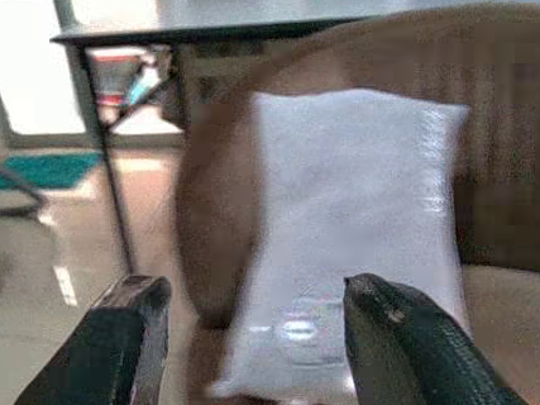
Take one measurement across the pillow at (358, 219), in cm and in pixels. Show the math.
Physical size ≈ 37.7 cm
Edges: (332, 404), (377, 93)
Size in the image = √((377 − 332)² + (404 − 93)²) = 314 px
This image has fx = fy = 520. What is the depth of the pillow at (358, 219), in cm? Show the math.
Distance from the camera = focal length × physical size ÷ size in the image = 520 × 37.7 ÷ 314 = 62.4 cm
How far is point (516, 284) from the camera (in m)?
0.764
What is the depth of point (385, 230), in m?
0.552
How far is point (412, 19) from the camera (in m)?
0.813
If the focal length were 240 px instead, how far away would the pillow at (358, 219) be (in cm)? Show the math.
Distance from the camera = focal length × physical size ÷ size in the image = 240 × 37.7 ÷ 314 = 28.8 cm
